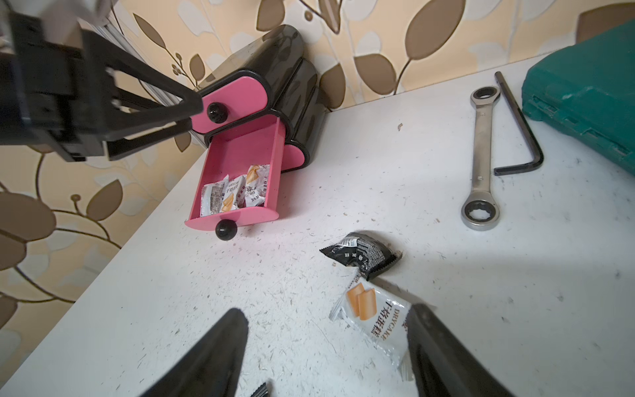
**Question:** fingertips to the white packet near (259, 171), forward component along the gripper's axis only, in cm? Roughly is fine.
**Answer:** 26 centimetres along the approach axis.

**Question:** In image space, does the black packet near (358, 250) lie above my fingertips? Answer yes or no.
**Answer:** Yes.

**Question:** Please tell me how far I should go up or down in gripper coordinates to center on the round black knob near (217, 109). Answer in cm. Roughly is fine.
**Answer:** The gripper should go 4 centimetres up.

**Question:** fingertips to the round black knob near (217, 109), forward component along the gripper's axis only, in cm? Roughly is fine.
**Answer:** 31 centimetres along the approach axis.

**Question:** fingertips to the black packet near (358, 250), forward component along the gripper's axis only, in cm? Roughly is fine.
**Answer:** 13 centimetres along the approach axis.

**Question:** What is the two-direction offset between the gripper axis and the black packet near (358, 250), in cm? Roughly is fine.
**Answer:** It's 4 centimetres right and 7 centimetres down.

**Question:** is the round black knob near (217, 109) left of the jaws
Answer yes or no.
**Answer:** Yes

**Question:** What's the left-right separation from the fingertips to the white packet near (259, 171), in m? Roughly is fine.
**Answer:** 0.10 metres left, roughly.

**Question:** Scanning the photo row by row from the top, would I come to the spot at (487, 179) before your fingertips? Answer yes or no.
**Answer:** Yes.

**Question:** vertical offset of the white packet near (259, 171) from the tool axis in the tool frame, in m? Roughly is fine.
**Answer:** It's 0.04 metres down.

